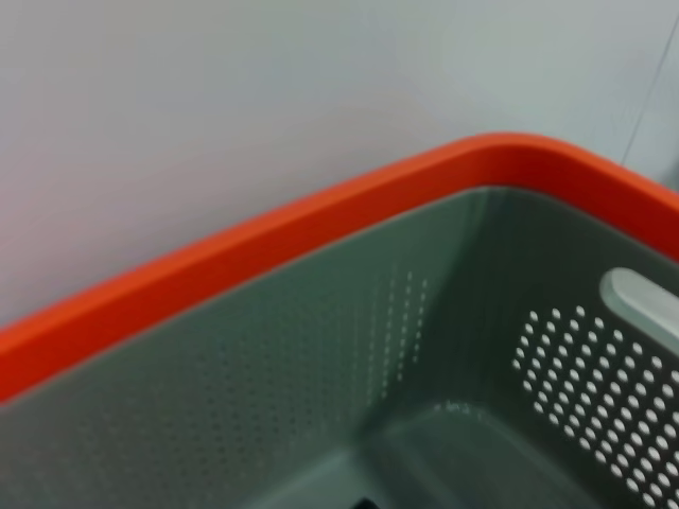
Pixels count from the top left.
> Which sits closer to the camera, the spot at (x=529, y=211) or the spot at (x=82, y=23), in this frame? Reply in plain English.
The closer one is the spot at (x=82, y=23).
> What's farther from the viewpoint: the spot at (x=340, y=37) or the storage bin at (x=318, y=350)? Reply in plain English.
The storage bin at (x=318, y=350) is the farther one.
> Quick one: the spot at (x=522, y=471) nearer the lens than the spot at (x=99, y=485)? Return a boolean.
false
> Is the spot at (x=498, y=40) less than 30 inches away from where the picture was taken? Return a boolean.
true
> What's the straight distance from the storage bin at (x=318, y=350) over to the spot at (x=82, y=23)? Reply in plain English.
6.9 inches
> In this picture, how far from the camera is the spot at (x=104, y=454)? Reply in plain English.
I'd estimate 10.4 inches.
